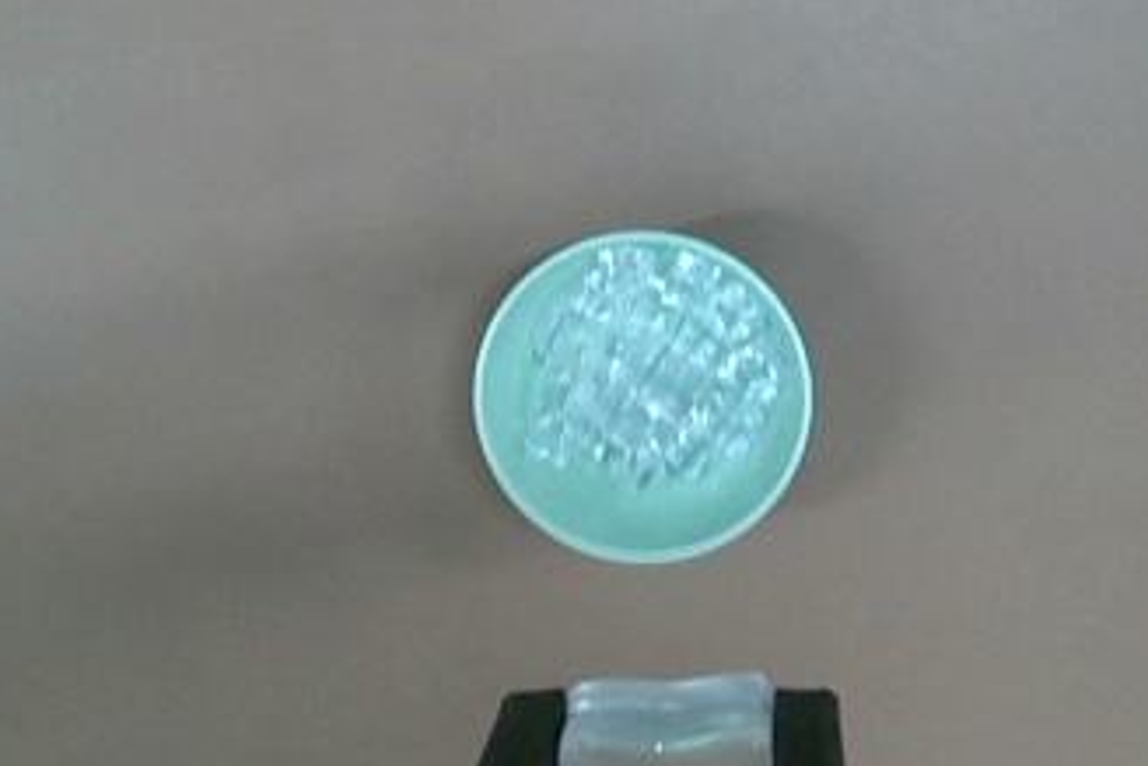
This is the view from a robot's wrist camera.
1. In the real world, how wide is the pale green bowl?
0.136 meters
